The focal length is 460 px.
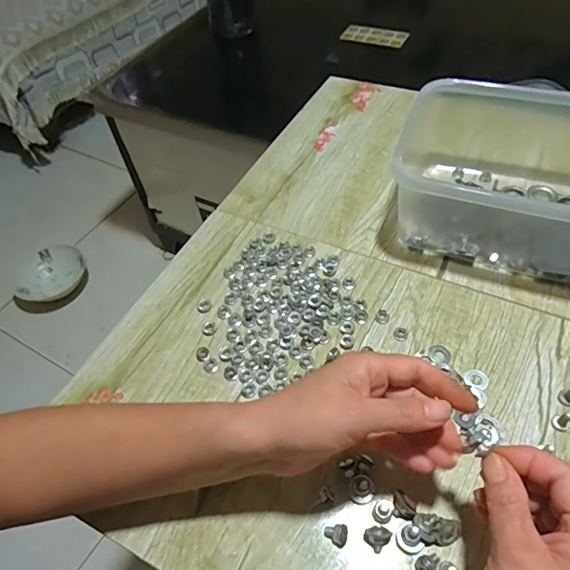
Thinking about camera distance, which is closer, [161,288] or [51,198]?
[161,288]

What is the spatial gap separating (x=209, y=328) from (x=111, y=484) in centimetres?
16.2

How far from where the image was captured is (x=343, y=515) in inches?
11.88

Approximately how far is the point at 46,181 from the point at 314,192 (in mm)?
1139

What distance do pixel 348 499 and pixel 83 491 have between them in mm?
166

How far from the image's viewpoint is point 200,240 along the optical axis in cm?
47.2

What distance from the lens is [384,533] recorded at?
0.286 m

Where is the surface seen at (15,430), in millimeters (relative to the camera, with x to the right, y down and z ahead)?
(-160, 87, 276)

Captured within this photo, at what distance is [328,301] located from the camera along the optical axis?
409 mm

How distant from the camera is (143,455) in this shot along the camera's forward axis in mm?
261

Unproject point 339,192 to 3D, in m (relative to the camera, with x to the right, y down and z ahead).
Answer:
(0.060, -0.099, 0.504)

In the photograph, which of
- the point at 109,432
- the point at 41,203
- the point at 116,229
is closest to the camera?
the point at 109,432

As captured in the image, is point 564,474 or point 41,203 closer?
point 564,474

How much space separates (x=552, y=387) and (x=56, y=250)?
1051 mm

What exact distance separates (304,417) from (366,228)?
0.260 meters

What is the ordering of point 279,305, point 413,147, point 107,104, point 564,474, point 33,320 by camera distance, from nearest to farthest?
point 564,474 → point 279,305 → point 413,147 → point 107,104 → point 33,320

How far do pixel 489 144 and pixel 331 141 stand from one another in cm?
18.0

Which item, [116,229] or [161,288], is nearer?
[161,288]

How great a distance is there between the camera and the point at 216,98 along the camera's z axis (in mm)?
976

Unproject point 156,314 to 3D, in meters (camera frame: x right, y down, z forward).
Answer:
(-0.114, 0.027, 0.418)

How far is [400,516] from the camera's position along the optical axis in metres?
0.298

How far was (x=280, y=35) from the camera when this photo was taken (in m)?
0.956

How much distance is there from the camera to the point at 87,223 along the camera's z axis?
3.992 feet
